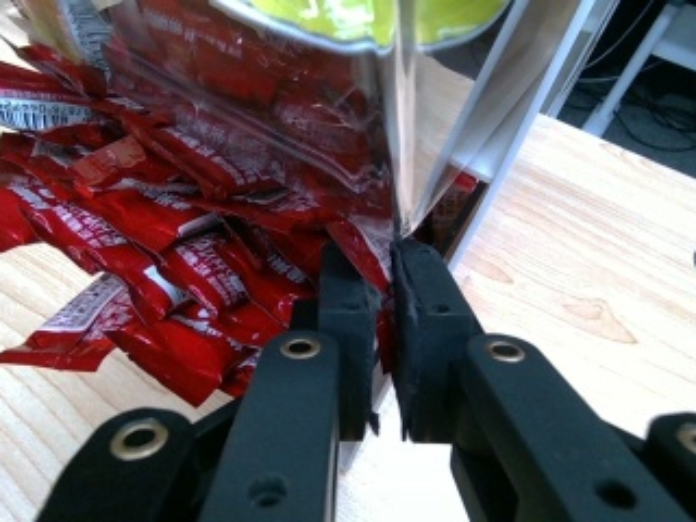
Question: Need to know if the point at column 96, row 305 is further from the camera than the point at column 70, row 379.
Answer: Nope

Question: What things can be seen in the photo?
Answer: Red packets, clear plastic, something bright green, a black gripper, cables

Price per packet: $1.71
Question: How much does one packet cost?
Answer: One packet costs $1.71.

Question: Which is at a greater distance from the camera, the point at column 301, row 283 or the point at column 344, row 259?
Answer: The point at column 301, row 283

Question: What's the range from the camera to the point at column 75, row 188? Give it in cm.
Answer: Approx. 13.0cm

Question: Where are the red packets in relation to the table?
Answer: The red packets are piled on top of the table.

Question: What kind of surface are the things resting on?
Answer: A light wooden tabletop

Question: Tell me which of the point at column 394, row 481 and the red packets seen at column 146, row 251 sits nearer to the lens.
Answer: The red packets seen at column 146, row 251

